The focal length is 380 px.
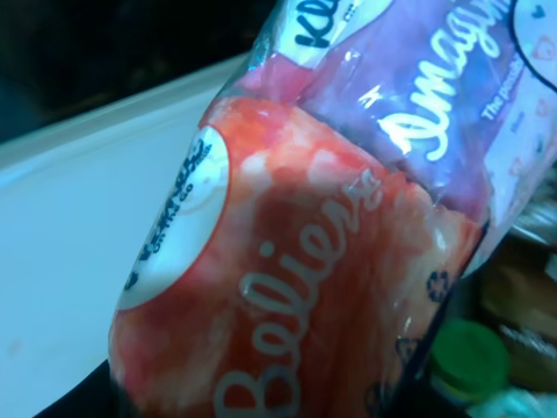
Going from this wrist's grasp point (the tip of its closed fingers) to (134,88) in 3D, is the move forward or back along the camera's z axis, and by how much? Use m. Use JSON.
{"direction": "forward", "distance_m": 0.290}

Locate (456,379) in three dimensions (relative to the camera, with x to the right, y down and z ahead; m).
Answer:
(0.163, 0.156, 0.353)

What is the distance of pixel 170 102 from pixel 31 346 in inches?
13.65

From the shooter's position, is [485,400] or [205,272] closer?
[205,272]

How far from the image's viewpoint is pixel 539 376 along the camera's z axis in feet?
1.206

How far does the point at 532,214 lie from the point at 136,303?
1.269 feet

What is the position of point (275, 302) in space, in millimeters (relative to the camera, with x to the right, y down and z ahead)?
(-1, 15, 62)

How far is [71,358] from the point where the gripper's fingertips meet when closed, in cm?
49.5

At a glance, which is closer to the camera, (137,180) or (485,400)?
(485,400)

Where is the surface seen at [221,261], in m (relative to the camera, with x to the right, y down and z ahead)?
(-0.010, 0.009, 0.063)

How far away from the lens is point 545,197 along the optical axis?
36.6 cm

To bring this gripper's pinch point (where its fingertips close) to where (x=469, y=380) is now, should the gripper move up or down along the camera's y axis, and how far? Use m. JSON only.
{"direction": "down", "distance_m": 0.121}

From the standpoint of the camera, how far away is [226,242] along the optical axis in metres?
0.064

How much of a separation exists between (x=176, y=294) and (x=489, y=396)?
1.257 ft

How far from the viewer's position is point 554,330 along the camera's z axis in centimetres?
35.2

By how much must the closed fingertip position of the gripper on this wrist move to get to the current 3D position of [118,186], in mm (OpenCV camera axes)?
(-168, -59, 305)

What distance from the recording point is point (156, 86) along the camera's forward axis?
0.393 meters

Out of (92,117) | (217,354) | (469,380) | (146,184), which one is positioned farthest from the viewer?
(146,184)

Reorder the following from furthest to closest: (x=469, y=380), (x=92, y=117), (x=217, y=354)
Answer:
(x=92, y=117) → (x=469, y=380) → (x=217, y=354)

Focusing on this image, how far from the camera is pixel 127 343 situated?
2.41 inches

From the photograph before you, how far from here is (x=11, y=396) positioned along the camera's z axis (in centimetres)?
47.0

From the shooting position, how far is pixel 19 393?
1.550 feet

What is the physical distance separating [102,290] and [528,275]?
0.459 metres

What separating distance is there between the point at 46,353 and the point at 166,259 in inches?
20.23

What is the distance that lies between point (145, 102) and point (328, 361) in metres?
0.383

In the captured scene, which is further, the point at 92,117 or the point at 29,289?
the point at 29,289

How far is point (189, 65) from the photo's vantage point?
397 mm
